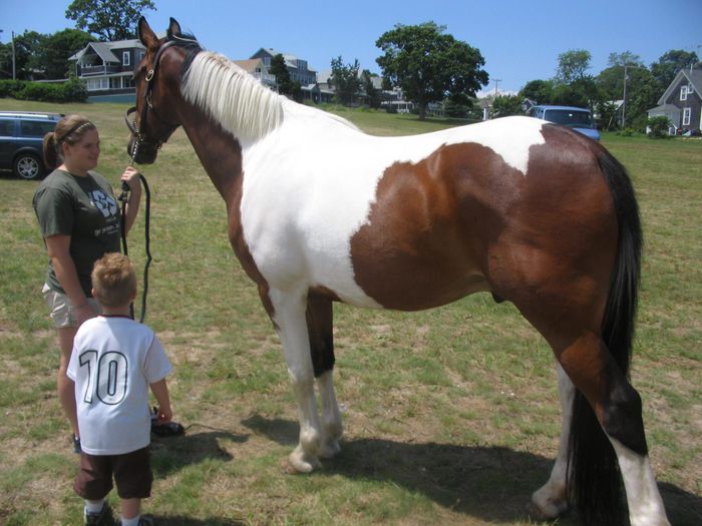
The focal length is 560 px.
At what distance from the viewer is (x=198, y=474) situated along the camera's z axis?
3178 mm

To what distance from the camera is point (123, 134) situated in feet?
70.0

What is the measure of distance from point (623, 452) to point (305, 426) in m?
1.70

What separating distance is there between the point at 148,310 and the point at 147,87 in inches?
111

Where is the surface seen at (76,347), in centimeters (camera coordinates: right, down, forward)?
(-118, 36, 238)

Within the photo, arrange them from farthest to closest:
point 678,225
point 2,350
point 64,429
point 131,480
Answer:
point 678,225
point 2,350
point 64,429
point 131,480

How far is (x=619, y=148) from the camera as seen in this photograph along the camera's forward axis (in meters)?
28.6

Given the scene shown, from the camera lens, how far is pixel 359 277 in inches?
108

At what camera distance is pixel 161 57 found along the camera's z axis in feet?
11.5

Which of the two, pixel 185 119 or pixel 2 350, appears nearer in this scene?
pixel 185 119

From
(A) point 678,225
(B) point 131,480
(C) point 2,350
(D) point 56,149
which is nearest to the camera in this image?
(B) point 131,480

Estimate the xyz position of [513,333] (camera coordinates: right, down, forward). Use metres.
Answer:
(1.58, 0.68, 5.37)

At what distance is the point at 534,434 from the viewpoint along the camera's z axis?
365 centimetres

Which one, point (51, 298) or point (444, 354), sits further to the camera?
point (444, 354)

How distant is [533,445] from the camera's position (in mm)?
3545

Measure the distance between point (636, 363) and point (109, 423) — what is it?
164 inches

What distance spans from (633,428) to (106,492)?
7.54ft

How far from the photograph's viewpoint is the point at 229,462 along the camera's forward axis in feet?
10.9

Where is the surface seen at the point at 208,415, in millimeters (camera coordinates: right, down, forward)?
(-1003, 1070, 3896)

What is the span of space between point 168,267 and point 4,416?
12.0 feet

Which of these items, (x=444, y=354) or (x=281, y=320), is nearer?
(x=281, y=320)

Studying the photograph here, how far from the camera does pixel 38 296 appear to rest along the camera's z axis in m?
5.95

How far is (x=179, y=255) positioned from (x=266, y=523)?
5501mm
